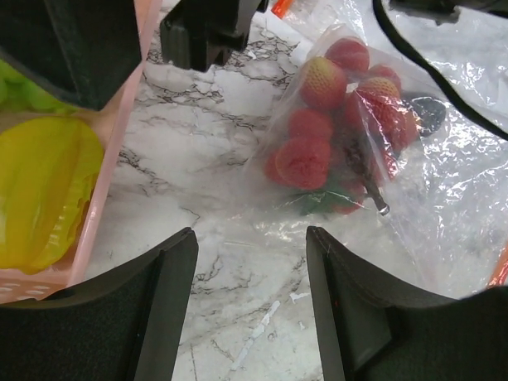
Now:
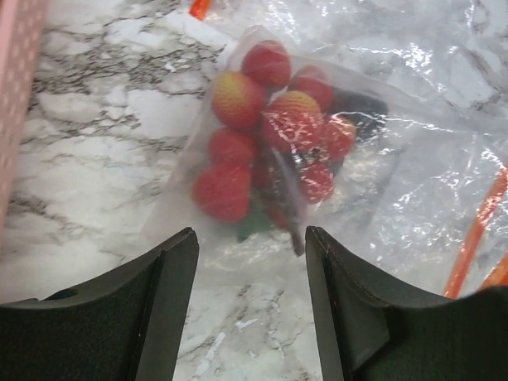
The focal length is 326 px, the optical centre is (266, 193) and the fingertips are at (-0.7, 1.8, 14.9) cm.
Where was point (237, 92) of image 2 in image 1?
[328, 74]
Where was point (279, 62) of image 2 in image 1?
[364, 53]
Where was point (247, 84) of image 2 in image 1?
[336, 68]
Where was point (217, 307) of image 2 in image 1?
[275, 276]
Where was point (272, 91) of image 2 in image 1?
[353, 78]
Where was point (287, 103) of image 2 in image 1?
[375, 86]
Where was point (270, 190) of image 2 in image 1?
[347, 165]
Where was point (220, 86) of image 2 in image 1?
[312, 68]
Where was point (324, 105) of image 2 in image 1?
[399, 95]
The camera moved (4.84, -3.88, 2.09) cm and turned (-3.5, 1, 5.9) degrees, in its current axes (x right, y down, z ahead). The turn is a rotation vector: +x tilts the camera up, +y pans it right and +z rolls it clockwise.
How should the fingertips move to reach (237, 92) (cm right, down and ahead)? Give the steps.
In image 1: (328, 74)
Lens distortion: small
Without the rotation = (328, 74) rotated by (3.5, -1, -5.9) degrees = (310, 46)
Disparity in x = 310 - 237 = 73 px
Pixels from centre = 310 - 266 = 44 px
Depth = (focal length · move right - pixels from centre · move ahead) / disparity = (326 · 4.84 - 44 · 2.09) / 73 = (1577.84 - 91.96) / 73 = 1485.88 / 73 = 20.4 cm
Right of the camera = (x - centre x) · depth / focal length = (237 - 266) · 20.4 / 326 = -1.8 cm
Down from the camera = (y - centre y) · depth / focal length = (92 - 193) · 20.4 / 326 = -6.3 cm
Offset = (right, down, depth) - fingertips = (-1.8, -6.3, 20.4) - (-0.7, 1.8, 14.9) = (-1.1, -8.1, 5.5) cm
Would the fingertips close on that exact spot? no
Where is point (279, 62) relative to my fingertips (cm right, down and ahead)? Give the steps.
In image 1: (364, 53)
Lens distortion: small
Without the rotation = (364, 53) rotated by (3.5, -1, -5.9) degrees = (344, 20)
Disparity in x = 344 - 279 = 65 px
Pixels from centre = 344 - 266 = 78 px
Depth = (focal length · move right - pixels from centre · move ahead) / disparity = (326 · 4.84 - 78 · 2.09) / 65 = (1577.84 - 163.02) / 65 = 1414.82 / 65 = 21.8 cm
Right of the camera = (x - centre x) · depth / focal length = (279 - 266) · 21.8 / 326 = 0.9 cm
Down from the camera = (y - centre y) · depth / focal length = (62 - 193) · 21.8 / 326 = -8.8 cm
Offset = (right, down, depth) - fingertips = (0.9, -8.8, 21.8) - (-0.7, 1.8, 14.9) = (1.6, -10.6, 6.9) cm
Would the fingertips close on that exact spot? no
